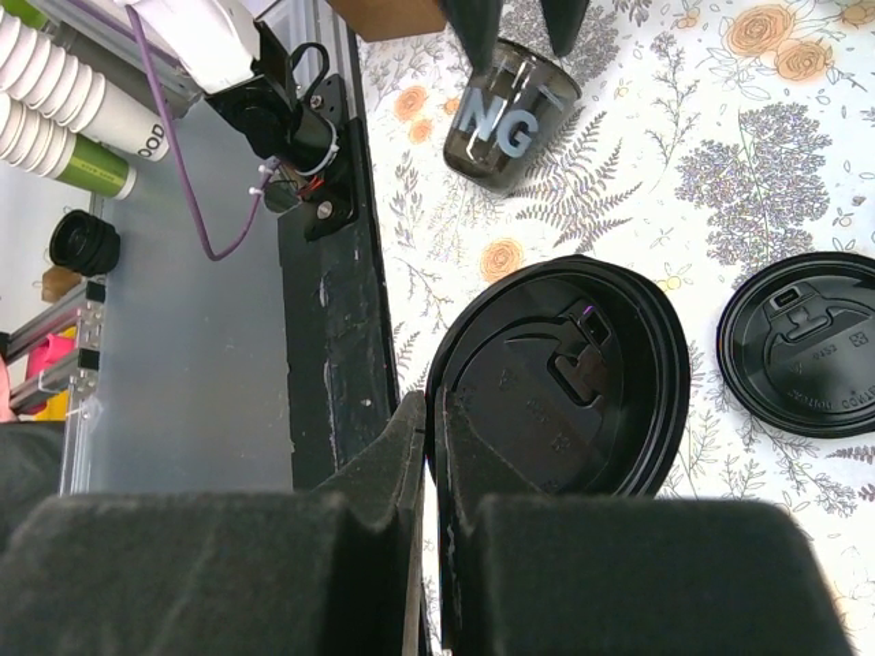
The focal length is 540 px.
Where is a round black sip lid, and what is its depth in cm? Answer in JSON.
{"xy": [797, 327], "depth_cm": 28.2}
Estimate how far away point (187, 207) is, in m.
0.73
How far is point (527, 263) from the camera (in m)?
0.42
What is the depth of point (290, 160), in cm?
54.2
